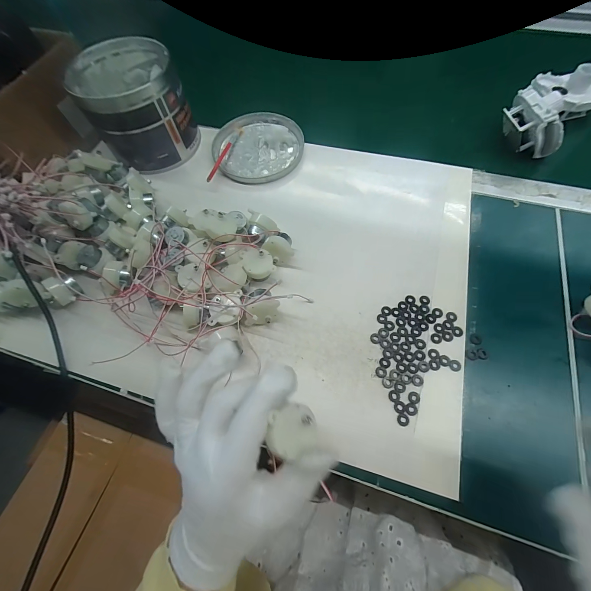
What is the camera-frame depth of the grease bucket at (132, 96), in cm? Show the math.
Edges: (106, 40), (157, 172)
Real span across the view: about 19.3 cm
Apparent span = sqrt((157 - 106)^2 + (172 - 40)^2) = 142 px
Focal length: about 280 px
Depth = focal length * real span / apparent span = 280 * 19.3 / 142 = 38.1 cm
